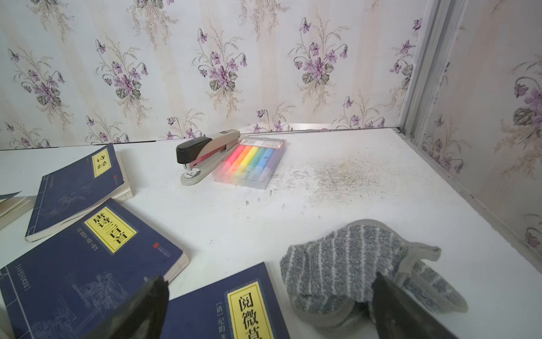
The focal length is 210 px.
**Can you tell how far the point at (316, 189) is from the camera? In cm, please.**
About 32.3cm.

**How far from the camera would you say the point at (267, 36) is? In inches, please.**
About 17.1in.

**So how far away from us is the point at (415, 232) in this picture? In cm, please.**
About 25.8cm.

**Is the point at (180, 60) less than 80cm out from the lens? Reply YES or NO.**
YES.

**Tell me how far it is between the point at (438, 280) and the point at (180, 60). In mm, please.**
About 549mm.

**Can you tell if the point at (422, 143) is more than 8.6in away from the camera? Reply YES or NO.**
YES.

